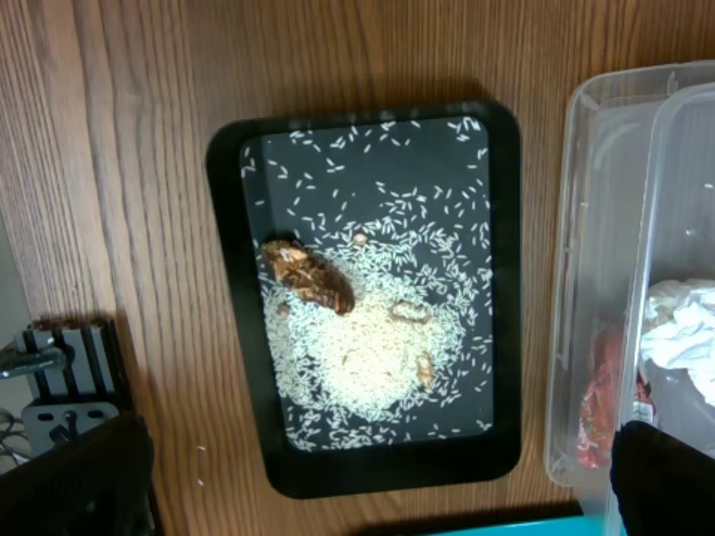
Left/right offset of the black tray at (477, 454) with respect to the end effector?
7.5 cm to the right, approximately.
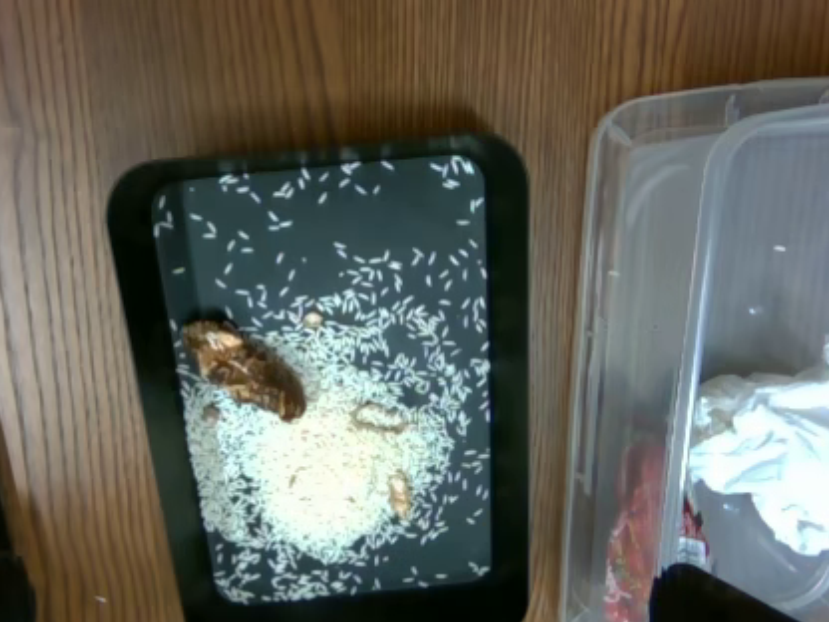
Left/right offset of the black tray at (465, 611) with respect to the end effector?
7.3 cm to the right, approximately.
